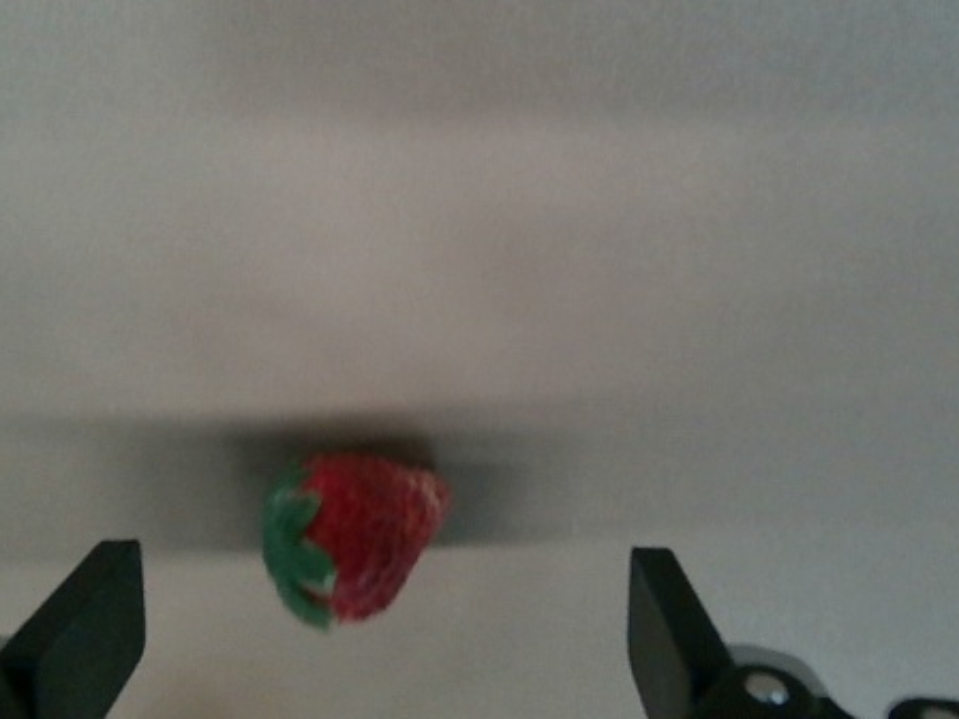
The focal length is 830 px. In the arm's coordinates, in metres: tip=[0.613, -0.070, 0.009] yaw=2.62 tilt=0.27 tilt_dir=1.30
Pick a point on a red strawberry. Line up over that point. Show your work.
Red strawberry: pixel (349, 523)
Spot straight below the gripper: (394, 561)
Offset right in the picture ≈ -0.008 m
Offset up in the picture ≈ 0.015 m
Picture right, in the arm's axes = (cos(yaw), sin(yaw)) = (cos(2.62), sin(2.62)) = (-0.867, 0.498)
Picture up, in the arm's axes = (-sin(yaw), cos(yaw)) = (-0.498, -0.867)
Move = offset right × picture right + offset up × picture up = -0.008 × (-0.867, 0.498) + 0.015 × (-0.498, -0.867) = (-0.001, -0.017) m
New position = tip + move = (0.613, -0.070) + (-0.001, -0.017) = (0.612, -0.087) m
Distance to move = √((-0.001)² + (-0.017)²) = 0.017 m
Lined up before the move (within 0.02 m)? 0.017 < 0.02, so yes
